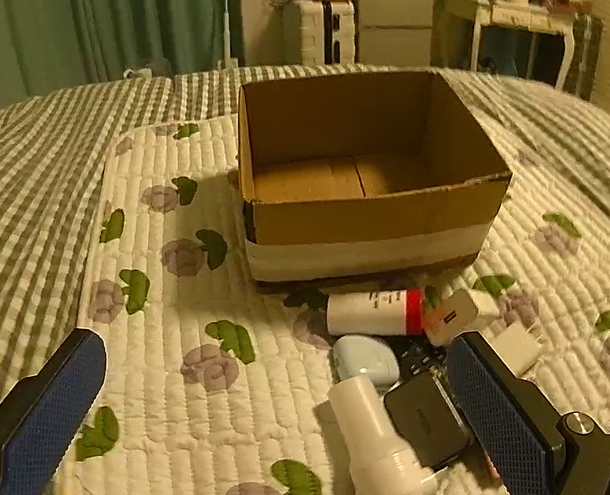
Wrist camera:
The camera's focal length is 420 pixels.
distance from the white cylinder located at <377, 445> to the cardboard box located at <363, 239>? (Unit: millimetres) Around 150mm, point to point.
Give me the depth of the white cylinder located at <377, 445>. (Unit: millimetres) Its depth is about 239mm.
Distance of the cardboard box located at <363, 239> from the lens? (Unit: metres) Roughly 0.316m.
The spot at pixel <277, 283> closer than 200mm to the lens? no
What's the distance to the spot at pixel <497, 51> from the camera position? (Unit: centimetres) Close to 213.4cm.
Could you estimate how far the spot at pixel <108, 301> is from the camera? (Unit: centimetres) 32.3cm, roughly.
